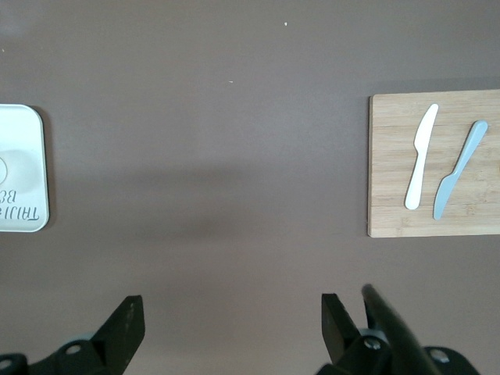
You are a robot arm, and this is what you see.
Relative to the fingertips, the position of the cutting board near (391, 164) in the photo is higher.
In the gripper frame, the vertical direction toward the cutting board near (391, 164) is up.
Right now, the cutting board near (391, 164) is 17.0in from the gripper tips.
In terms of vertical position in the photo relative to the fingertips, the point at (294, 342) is further down.
